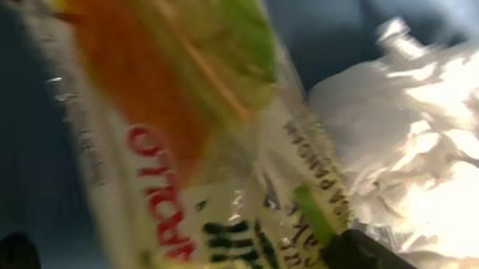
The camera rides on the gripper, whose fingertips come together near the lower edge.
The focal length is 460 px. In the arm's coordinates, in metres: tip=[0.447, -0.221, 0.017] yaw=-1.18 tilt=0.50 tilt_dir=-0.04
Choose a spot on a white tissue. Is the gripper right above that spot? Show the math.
White tissue: pixel (449, 121)
Where the gripper would land: (175, 257)
Offset right in the image: about 0.062 m
Offset up in the image: about 0.029 m
Image right, in the arm's axes = (cos(yaw), sin(yaw)) = (cos(-1.18), sin(-1.18)) = (0.381, -0.925)
Image up, in the arm's axes = (-sin(yaw), cos(yaw)) = (0.925, 0.381)
Move = offset right * image right + offset up * image up = 0.062 * (0.381, -0.925) + 0.029 * (0.925, 0.381) = (0.050, -0.046) m
Target = tip + move = (0.447, -0.221) + (0.050, -0.046) = (0.497, -0.267) m
Length of the move = sqrt(0.050^2 + (-0.046)^2) = 0.068 m
Lined up (within 0.02 m)? 0.068 >= 0.02, so no
